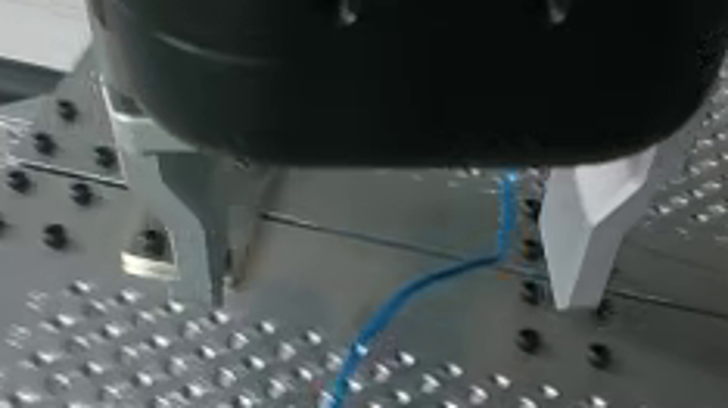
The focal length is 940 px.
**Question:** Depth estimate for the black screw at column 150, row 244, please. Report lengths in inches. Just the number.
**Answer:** 16.0

